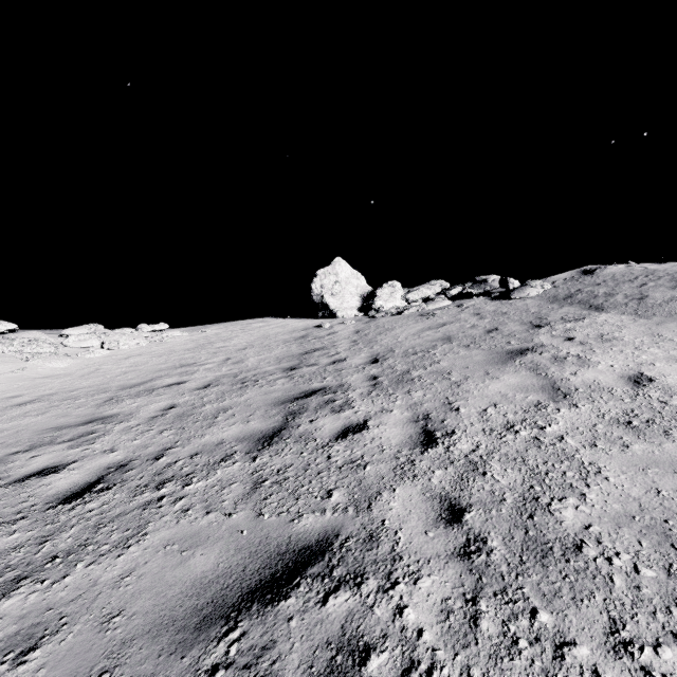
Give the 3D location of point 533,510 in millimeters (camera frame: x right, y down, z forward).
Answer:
(1533, 1350, 2658)

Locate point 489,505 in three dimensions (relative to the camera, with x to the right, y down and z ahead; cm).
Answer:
(124, 137, 279)

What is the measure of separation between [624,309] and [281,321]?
13.6 meters

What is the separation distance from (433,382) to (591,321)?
499 cm

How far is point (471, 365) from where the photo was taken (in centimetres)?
648

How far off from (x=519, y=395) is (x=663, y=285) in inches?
329

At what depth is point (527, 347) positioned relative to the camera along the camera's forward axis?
6.88 m

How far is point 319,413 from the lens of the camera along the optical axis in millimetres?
5410

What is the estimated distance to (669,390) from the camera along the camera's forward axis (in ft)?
14.4

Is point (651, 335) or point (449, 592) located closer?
point (449, 592)

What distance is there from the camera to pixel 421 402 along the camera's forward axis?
523 cm

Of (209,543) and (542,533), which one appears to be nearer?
(542,533)

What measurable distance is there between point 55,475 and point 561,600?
18.1 feet

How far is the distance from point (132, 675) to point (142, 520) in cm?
165

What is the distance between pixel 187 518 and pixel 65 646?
118 cm

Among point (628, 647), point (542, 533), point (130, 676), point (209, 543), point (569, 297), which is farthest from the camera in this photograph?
point (569, 297)

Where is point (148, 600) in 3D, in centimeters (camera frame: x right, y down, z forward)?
(-127, 175, 226)

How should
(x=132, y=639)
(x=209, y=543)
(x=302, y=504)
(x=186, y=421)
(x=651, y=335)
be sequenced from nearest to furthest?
1. (x=132, y=639)
2. (x=209, y=543)
3. (x=302, y=504)
4. (x=186, y=421)
5. (x=651, y=335)

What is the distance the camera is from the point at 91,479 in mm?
4211

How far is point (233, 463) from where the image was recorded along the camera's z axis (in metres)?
4.15

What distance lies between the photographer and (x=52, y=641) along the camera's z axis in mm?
2047

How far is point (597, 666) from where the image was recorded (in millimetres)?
1578

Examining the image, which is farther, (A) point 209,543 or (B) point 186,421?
(B) point 186,421
